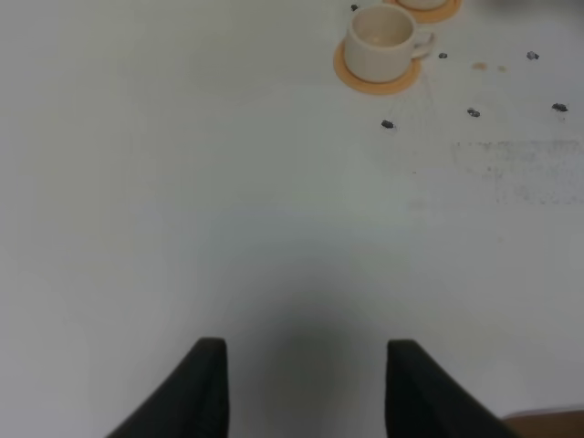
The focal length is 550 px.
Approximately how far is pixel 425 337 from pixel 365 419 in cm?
6.6

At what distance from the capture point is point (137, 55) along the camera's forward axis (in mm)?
486

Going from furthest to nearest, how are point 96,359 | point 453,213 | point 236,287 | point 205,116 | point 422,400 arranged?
point 205,116 > point 453,213 > point 236,287 > point 96,359 > point 422,400

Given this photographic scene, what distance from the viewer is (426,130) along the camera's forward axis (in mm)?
448

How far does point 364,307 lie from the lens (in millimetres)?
363

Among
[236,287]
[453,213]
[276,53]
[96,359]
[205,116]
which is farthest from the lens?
[276,53]

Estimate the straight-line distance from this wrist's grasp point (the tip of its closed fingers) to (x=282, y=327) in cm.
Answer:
23.4

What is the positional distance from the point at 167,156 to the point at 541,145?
0.29m

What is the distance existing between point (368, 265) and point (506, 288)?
93 mm

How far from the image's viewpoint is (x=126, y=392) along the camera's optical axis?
329mm

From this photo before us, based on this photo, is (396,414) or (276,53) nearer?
(396,414)

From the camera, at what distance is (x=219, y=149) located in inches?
16.99

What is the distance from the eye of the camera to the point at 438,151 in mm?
436

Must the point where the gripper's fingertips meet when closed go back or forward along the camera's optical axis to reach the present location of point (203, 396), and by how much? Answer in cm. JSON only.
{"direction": "back", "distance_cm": 2.8}

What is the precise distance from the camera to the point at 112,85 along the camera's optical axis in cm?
46.5

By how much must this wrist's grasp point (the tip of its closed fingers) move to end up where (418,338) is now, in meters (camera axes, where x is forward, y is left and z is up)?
(0.229, -0.074, -0.043)

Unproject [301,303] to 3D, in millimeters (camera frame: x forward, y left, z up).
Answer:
(363, -3, -53)

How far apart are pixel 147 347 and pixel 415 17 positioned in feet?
1.23

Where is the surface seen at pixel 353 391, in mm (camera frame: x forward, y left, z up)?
(334, -34, -101)

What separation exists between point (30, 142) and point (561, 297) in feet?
1.31

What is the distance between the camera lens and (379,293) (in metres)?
0.37

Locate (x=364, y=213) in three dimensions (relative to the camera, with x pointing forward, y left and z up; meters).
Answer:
(0.403, -0.049, 0.006)

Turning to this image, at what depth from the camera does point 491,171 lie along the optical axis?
42.7 centimetres

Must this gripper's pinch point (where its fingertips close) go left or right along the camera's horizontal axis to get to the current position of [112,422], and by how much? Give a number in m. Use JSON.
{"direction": "left", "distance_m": 0.109}

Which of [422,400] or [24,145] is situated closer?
[422,400]

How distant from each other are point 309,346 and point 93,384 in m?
0.13
